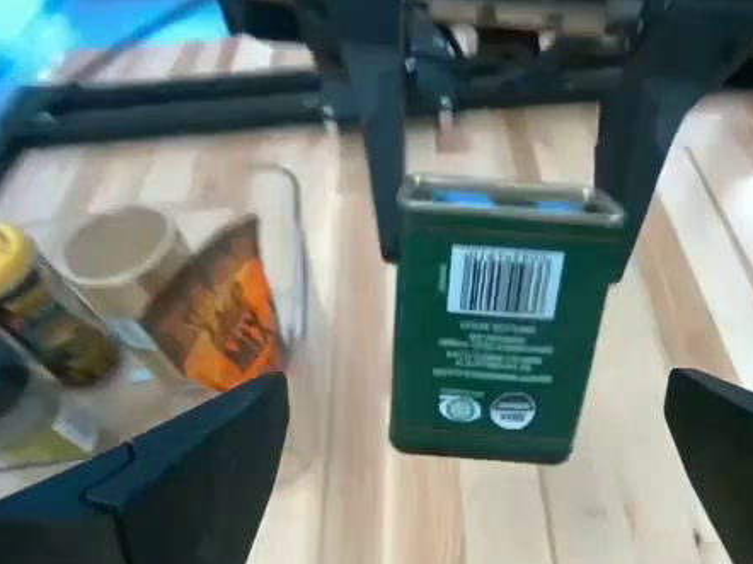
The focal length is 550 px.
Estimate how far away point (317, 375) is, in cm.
36.0
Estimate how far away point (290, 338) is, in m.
0.379
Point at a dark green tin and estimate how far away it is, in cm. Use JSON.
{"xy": [510, 266], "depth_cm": 14.2}
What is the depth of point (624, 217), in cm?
13.9
